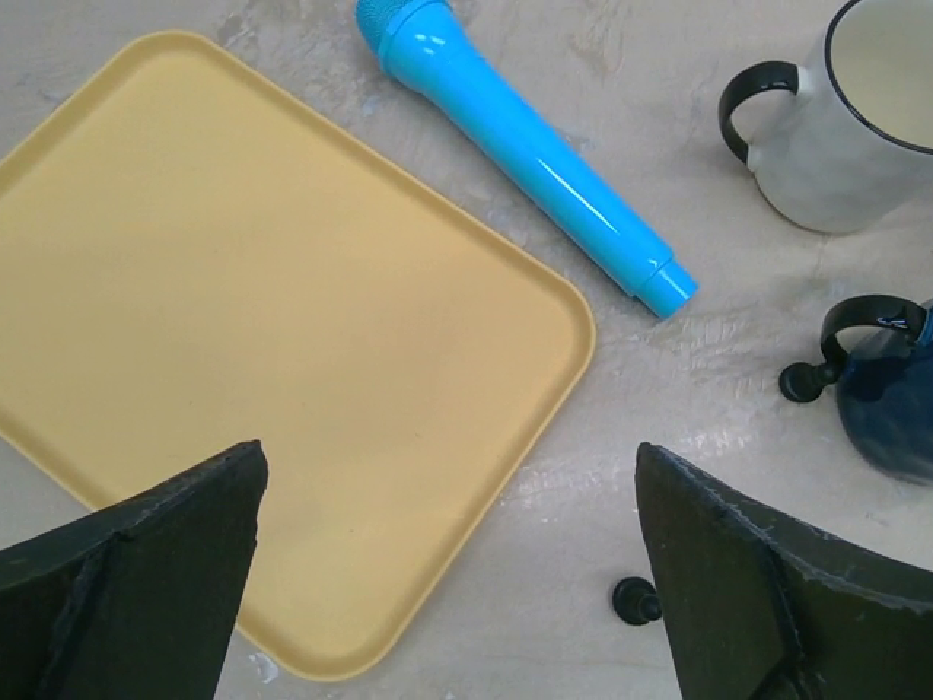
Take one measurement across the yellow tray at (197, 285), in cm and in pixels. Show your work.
Real size ≈ 30.9 cm
Edge pixels: (21, 145), (480, 518)
Size in the image = √((480 - 21)² + (518 - 145)²) = 591 px
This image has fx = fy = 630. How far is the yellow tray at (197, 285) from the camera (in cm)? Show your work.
Distance = focal length × real size / size in the image = 630 × 30.9 / 591 = 32.9 cm
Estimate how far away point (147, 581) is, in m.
0.10
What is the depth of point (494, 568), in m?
0.29
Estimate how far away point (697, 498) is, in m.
0.11
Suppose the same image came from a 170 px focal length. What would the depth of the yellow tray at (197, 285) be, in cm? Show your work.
Distance = focal length × real size / size in the image = 170 × 30.9 / 591 = 8.9 cm
